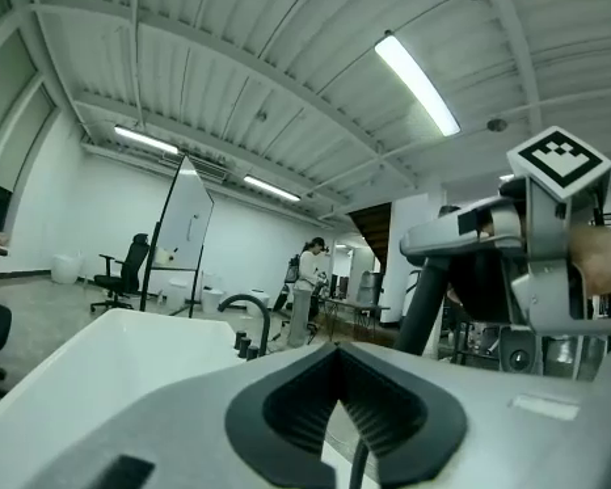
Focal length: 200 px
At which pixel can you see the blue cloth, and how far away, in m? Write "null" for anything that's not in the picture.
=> null
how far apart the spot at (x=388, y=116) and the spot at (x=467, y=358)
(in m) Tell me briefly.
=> Roughly 3.30 meters.
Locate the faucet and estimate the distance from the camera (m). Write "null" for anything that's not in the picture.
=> (x=266, y=328), 0.73 meters
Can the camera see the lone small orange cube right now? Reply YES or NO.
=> NO.
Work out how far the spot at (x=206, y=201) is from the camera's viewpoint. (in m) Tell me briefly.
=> It's 2.26 meters away.
